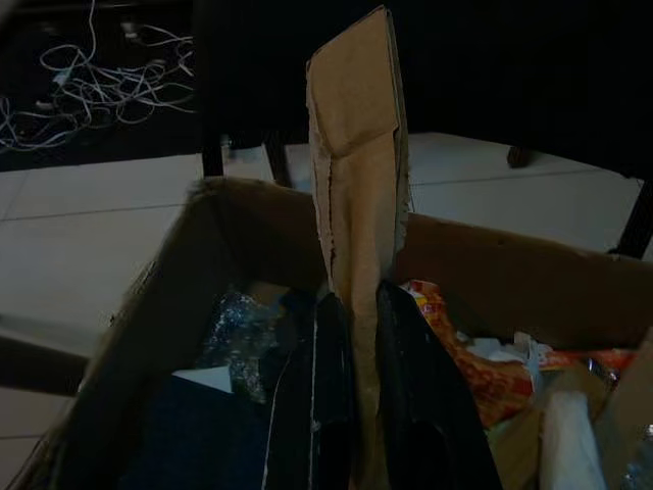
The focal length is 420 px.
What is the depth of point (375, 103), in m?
0.126
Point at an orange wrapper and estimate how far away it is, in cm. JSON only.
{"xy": [465, 357], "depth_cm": 33.0}
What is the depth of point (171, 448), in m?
0.301
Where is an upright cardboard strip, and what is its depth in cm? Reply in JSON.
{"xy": [358, 153], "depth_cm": 12.4}
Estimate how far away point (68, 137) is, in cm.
126.5
